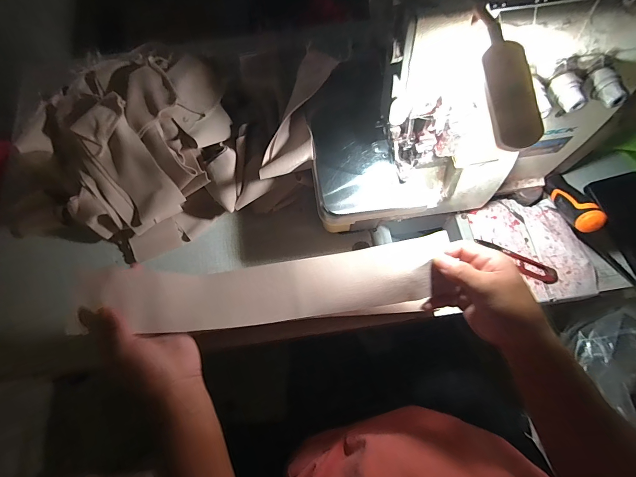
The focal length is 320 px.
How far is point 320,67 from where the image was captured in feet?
1.322

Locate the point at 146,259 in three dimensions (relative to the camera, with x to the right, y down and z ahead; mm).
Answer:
(-236, 29, 433)

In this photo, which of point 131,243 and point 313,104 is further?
point 131,243

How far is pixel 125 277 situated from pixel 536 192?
0.533 m

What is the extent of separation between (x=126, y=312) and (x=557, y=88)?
1.462 feet

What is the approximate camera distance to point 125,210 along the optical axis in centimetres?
41.8

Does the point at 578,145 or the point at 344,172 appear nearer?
the point at 344,172

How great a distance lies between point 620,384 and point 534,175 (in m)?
0.272

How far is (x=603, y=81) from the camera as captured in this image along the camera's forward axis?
11.39 inches

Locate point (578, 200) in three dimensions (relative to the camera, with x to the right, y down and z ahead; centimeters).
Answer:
(31.3, -4.5, 40.2)

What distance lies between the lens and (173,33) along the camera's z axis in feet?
5.362

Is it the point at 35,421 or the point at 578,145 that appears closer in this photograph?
the point at 578,145

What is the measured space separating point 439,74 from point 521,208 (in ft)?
0.880

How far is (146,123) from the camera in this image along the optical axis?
0.394 m

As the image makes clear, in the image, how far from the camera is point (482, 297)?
0.288m

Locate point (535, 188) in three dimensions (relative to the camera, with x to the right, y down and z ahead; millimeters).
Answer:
(303, -69, 465)

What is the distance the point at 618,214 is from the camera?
1.658 feet

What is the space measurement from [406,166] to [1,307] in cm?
55.8

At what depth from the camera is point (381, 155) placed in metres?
0.369

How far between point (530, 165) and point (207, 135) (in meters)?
0.413

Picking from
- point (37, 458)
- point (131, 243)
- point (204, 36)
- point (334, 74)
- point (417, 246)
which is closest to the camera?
point (417, 246)

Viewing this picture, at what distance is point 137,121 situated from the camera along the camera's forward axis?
393mm

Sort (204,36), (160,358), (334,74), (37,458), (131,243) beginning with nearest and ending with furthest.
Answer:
(160,358)
(334,74)
(131,243)
(37,458)
(204,36)
